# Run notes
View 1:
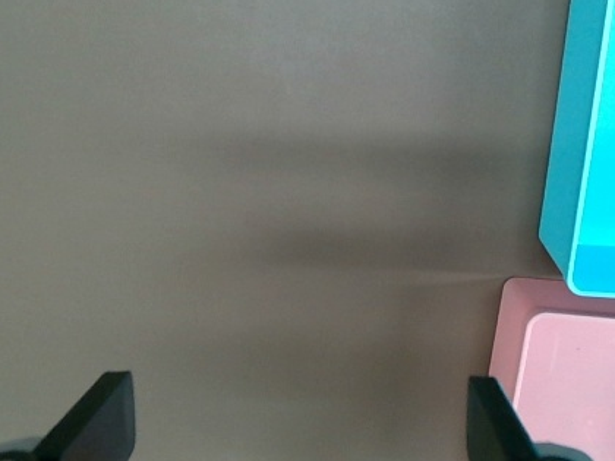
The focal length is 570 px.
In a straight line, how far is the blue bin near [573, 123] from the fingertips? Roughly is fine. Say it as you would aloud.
Three hundred seventy-four millimetres.
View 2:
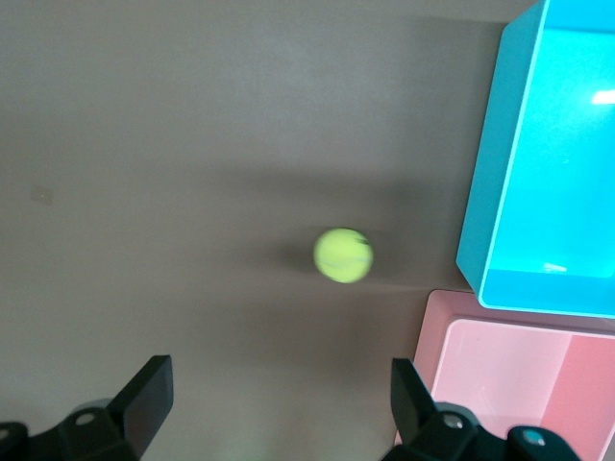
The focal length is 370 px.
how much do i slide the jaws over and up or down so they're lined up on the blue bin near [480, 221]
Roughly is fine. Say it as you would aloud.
Right: two hundred thirteen millimetres, up: forty-one millimetres.
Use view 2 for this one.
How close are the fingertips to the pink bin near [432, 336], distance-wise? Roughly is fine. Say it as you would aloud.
Three hundred sixty-six millimetres.
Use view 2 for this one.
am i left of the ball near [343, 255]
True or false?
True.
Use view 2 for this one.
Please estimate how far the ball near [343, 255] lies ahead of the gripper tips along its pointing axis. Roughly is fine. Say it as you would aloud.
Two hundred eighty-six millimetres.
